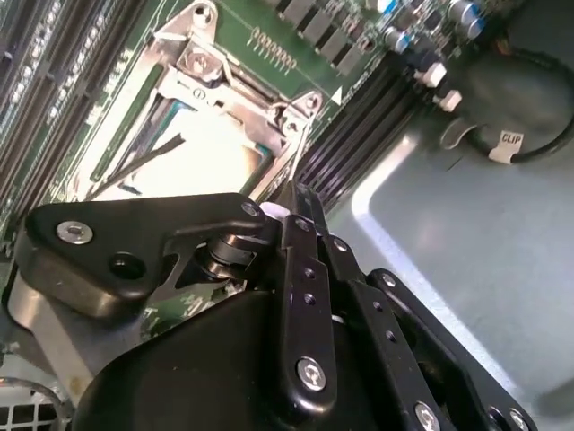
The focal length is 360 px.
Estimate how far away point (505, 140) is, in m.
0.15
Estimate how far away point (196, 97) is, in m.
0.12
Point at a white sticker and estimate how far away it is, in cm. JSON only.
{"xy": [511, 141], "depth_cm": 15.2}
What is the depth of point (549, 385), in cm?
12.5
